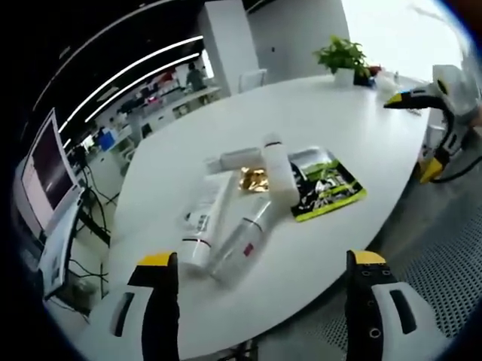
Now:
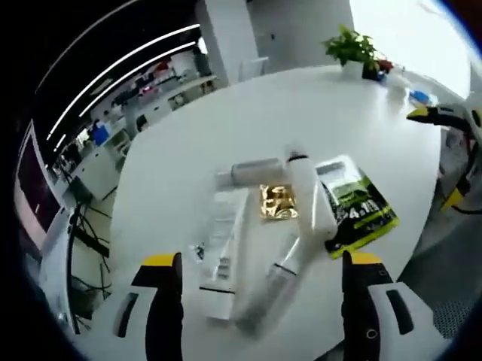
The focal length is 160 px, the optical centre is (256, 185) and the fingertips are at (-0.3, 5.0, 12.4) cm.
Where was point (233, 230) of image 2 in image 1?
[216, 198]
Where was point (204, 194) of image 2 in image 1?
[197, 178]
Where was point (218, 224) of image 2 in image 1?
[205, 193]
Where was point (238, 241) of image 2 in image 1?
[219, 208]
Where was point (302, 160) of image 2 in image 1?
[276, 146]
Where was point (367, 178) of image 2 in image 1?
[337, 160]
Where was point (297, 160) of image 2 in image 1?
[271, 146]
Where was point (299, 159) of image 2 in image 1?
[273, 145]
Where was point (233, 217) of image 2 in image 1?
[217, 189]
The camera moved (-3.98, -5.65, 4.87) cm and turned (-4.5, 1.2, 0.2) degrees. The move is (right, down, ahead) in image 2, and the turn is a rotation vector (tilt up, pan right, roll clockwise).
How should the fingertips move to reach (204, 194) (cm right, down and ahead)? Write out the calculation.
Match in image 1: (197, 178)
Lens distortion: small
Corrected for the turn = (197, 178) rotated by (4.5, -1.2, -0.2) degrees = (193, 165)
Parallax in y = 165 - 194 = -29 px
Pixels from centre = 165 - 185 = -20 px
Depth = (focal length × move down - pixels from centre × move ahead) / parallax = (160 × (-5.65) - (-20) × 4.87) / (-29) = (-904 - (-97.4)) / (-29) = -806.6 / (-29) = 27.8 cm
Right of the camera ≈ -9.4 cm
Down from the camera ≈ 1.6 cm
Offset = (right, down, depth) - fingertips = (-9.4, 1.6, 27.8) - (-0.3, 5.0, 12.4) = (-9.1, -3.4, 15.4) cm
If I closed now, would that point be between the fingertips? no
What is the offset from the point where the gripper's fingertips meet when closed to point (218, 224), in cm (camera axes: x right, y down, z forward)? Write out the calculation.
Match in image 1: (205, 193)
Lens distortion: small
Corrected for the turn = (205, 193) rotated by (4.5, -1.2, -0.2) degrees = (201, 181)
Parallax in y = 181 - 224 = -43 px
Pixels from centre = 181 - 185 = -4 px
Depth = (focal length × move down - pixels from centre × move ahead) / parallax = (160 × (-5.65) - (-4) × 4.87) / (-43) = (-904 - (-19.48)) / (-43) = -884.52 / (-43) = 20.6 cm
Right of the camera ≈ -5.1 cm
Down from the camera ≈ 5.3 cm
Offset = (right, down, depth) - fingertips = (-5.1, 5.3, 20.6) - (-0.3, 5.0, 12.4) = (-4.8, 0.3, 8.2) cm
If I closed now, would that point be between the fingertips? no
